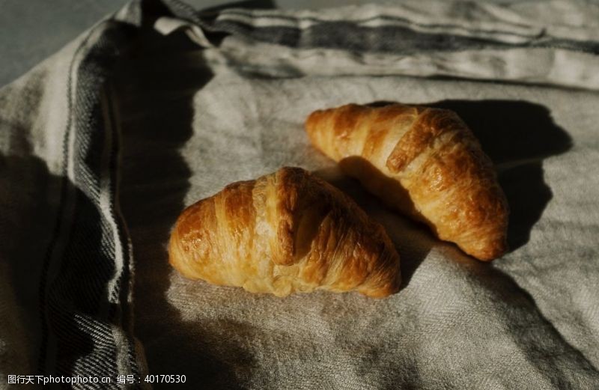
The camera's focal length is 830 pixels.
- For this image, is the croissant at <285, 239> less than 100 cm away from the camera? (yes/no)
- Yes.
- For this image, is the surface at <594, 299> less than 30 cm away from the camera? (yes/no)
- No.
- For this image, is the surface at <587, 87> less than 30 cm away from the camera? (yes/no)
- No.
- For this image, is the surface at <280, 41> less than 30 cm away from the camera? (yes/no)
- No.
